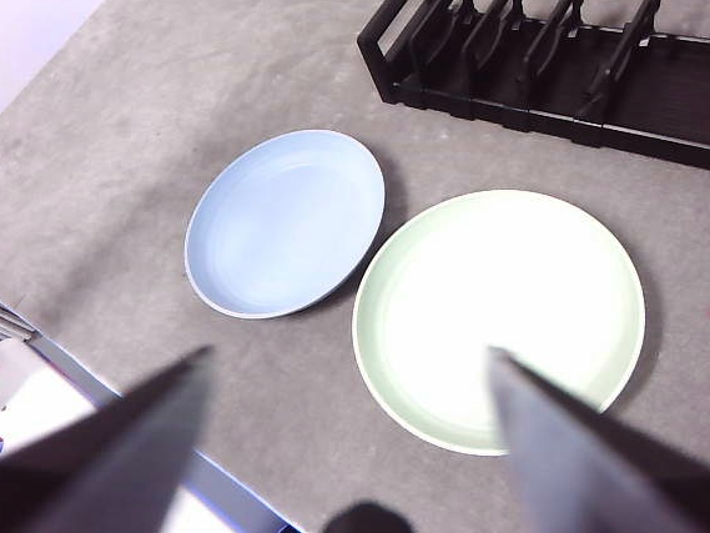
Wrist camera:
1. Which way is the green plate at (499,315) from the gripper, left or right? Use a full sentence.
Compared with the jaws, the green plate is off to the right.
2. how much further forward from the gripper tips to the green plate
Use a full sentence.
The along-axis distance from the fingertips to the green plate works out to 253 mm.
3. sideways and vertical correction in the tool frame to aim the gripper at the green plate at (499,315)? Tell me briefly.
Move 103 mm to the right and 122 mm down.
